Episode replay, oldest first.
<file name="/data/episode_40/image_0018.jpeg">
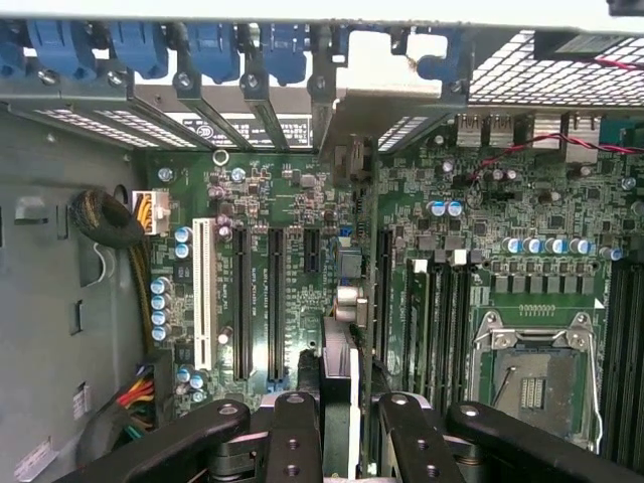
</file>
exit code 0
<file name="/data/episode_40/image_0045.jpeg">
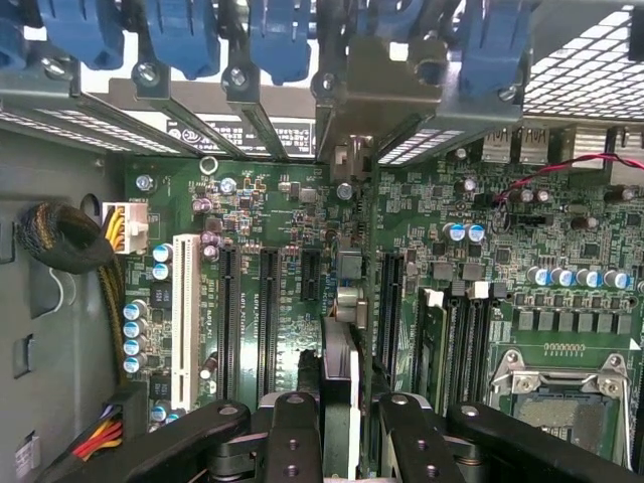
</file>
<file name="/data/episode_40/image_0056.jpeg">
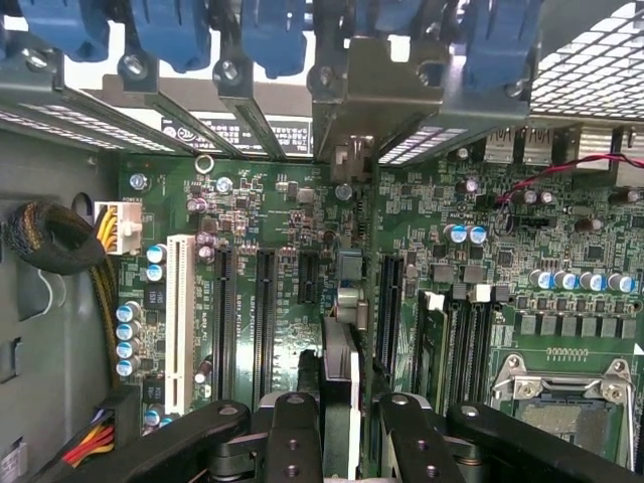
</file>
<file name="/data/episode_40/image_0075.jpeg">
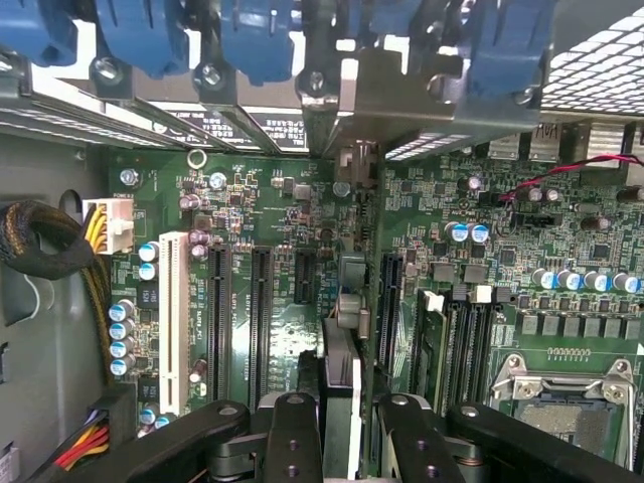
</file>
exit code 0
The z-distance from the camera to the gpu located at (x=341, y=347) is 0.13 m.
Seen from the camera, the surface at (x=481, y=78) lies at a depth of 0.07 m.
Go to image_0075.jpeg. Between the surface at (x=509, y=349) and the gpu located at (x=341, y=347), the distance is 0.11 m.
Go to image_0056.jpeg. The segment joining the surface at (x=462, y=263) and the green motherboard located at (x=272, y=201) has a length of 0.10 m.
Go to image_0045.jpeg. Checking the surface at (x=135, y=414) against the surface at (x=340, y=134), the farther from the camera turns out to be the surface at (x=135, y=414).
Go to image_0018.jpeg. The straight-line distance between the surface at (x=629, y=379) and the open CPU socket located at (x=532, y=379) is 0.06 m.
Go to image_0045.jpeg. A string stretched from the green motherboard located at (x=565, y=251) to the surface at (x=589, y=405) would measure 0.08 m.
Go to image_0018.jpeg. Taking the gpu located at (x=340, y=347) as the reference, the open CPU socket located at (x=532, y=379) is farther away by 0.11 m.
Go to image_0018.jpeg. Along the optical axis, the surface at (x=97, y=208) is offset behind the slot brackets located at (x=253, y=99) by 0.05 m.
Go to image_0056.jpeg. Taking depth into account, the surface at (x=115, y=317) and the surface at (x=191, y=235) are 0.06 m apart.
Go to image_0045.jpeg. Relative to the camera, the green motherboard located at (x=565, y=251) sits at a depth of 0.20 m.
